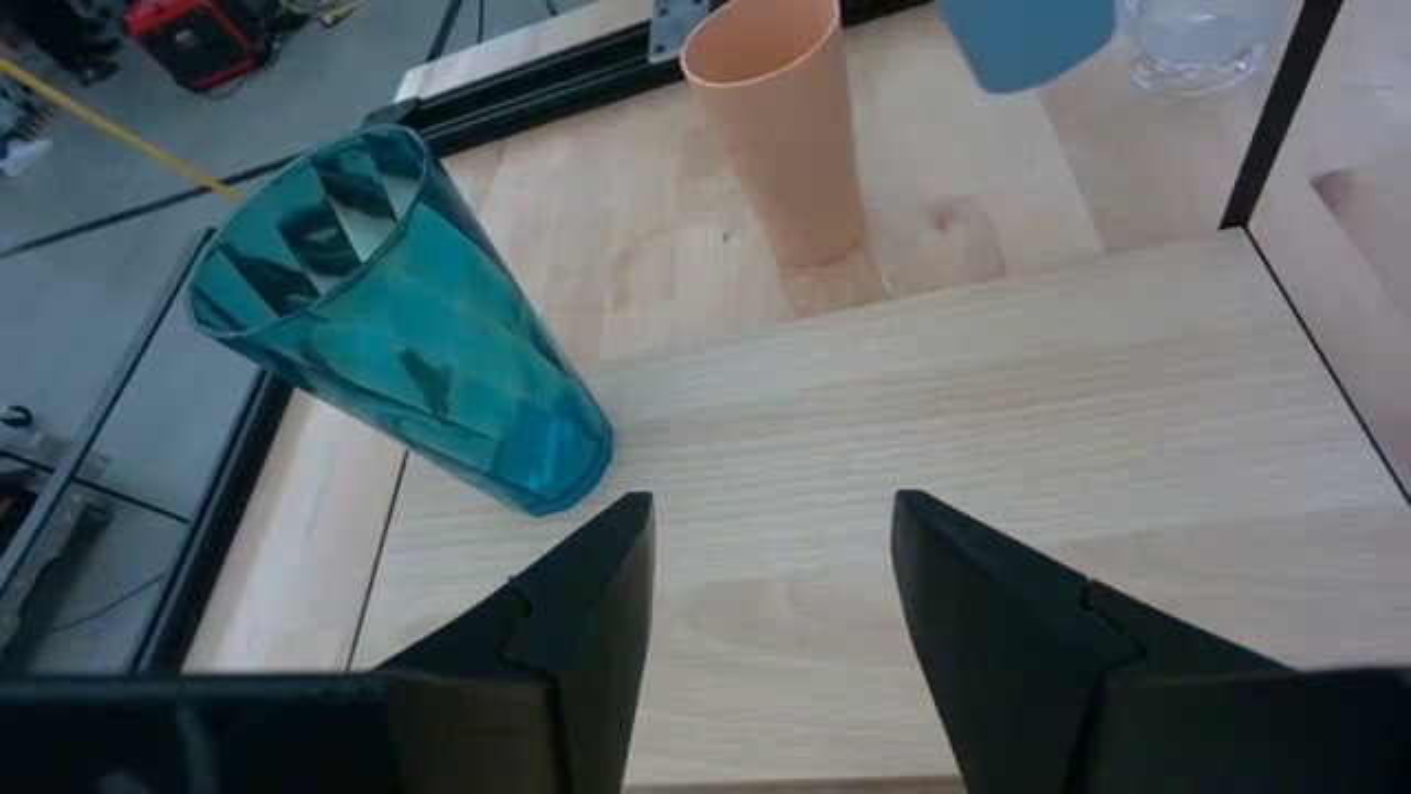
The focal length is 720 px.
grip width for the teal tumbler at (356, 290) ... 7cm
more distant of the orange cup at (796, 100) / the teal tumbler at (356, 290) ... the orange cup
the orange cup at (796, 100) → the teal tumbler at (356, 290) length ... 21cm
